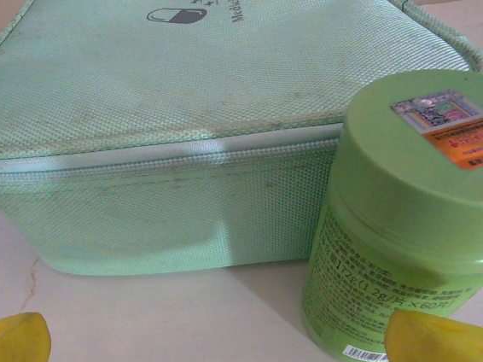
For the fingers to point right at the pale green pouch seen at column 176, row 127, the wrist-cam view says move up.
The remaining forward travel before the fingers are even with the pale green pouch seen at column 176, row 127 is 4.1 centimetres.
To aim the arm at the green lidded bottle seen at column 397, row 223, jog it 4.0 centimetres right and 3.6 centimetres up.
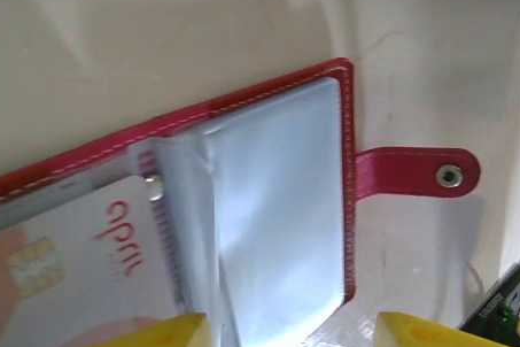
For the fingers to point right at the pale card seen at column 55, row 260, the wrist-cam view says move up.
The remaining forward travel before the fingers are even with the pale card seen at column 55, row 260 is 0.6 centimetres.
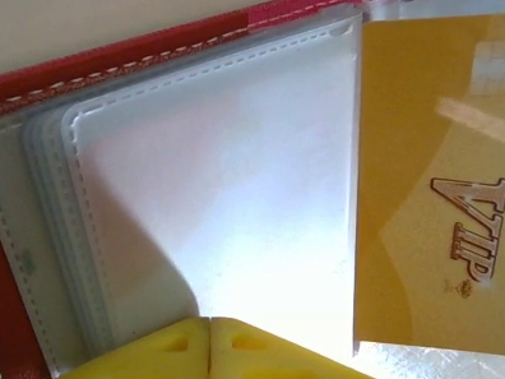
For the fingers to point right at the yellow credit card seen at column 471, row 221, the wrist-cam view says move up.
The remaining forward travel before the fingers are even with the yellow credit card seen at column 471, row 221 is 2.0 centimetres.
